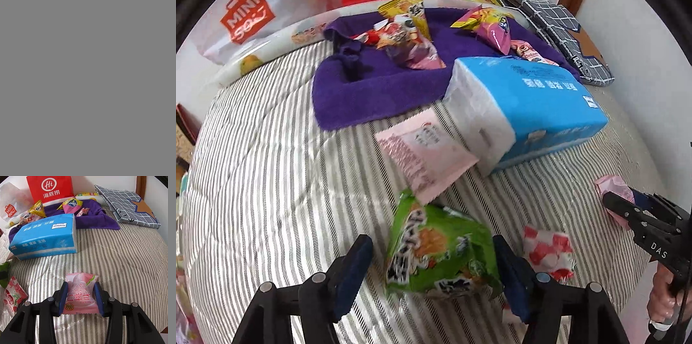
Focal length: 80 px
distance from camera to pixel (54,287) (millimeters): 127
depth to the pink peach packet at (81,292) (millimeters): 96
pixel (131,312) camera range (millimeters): 54
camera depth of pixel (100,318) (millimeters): 98
